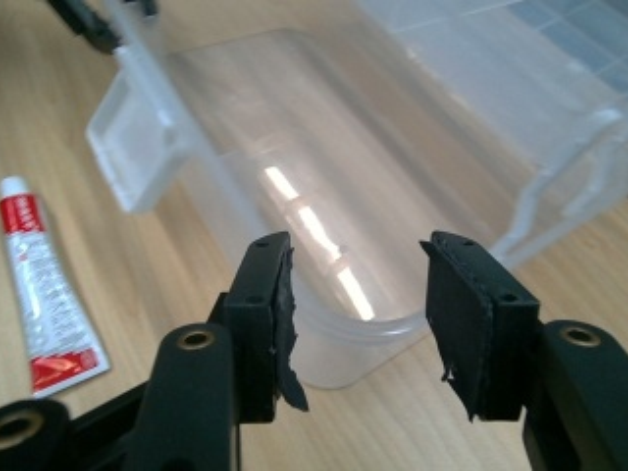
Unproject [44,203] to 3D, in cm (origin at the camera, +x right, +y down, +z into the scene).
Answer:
(-17.0, -2.0, 27.3)

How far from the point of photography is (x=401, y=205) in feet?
1.000

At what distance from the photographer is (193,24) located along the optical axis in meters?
0.392

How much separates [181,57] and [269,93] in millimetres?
84

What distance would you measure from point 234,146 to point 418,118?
0.155 m

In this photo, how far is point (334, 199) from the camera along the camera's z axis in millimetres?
301

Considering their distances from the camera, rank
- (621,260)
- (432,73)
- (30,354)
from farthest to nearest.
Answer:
(432,73) > (621,260) > (30,354)

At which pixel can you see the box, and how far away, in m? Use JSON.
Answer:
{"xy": [371, 326], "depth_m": 0.242}

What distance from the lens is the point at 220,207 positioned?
0.937ft

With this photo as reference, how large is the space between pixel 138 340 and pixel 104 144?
109 millimetres

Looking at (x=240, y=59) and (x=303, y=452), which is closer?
(x=303, y=452)

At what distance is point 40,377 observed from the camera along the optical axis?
8.28 inches

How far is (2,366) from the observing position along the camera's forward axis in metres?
0.218

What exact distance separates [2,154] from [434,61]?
35.8 cm

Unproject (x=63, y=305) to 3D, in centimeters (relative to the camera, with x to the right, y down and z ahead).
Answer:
(-13.1, 3.7, 22.6)

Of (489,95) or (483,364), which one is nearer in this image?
(483,364)

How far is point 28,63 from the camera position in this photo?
13.38 inches

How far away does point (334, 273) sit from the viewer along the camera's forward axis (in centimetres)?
26.9
